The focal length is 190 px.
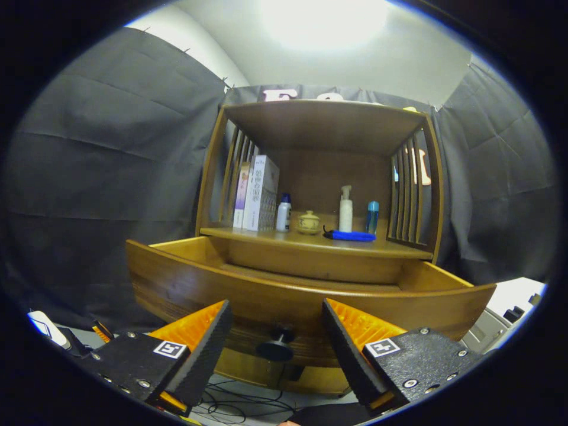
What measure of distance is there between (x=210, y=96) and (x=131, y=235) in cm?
130.1

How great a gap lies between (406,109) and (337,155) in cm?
38.8

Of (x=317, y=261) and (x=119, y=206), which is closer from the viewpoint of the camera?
(x=317, y=261)

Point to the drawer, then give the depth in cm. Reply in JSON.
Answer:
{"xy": [306, 296], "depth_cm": 15.0}

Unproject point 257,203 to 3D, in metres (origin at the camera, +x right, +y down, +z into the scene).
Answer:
(-0.074, -0.030, 0.534)

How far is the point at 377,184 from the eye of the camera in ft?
2.210

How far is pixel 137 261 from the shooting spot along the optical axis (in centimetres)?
21.1

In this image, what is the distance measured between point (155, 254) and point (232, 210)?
0.396m

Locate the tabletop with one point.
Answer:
(389, 248)

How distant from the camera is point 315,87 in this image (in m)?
1.307

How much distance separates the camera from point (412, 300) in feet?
0.425

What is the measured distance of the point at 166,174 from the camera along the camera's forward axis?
900 mm

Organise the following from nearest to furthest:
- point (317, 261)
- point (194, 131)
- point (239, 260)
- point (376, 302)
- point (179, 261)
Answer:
point (376, 302), point (179, 261), point (317, 261), point (239, 260), point (194, 131)

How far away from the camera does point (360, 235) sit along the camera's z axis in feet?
1.699

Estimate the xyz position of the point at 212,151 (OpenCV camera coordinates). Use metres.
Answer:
(-0.171, -0.173, 0.428)

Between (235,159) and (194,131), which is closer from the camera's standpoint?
(235,159)

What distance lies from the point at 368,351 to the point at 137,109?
122.4 centimetres

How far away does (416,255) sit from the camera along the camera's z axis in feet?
1.038

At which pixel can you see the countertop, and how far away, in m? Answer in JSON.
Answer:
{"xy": [318, 242], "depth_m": 0.403}

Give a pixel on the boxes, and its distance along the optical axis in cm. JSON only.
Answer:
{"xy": [259, 192], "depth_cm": 53.6}

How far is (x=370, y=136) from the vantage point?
0.532 metres
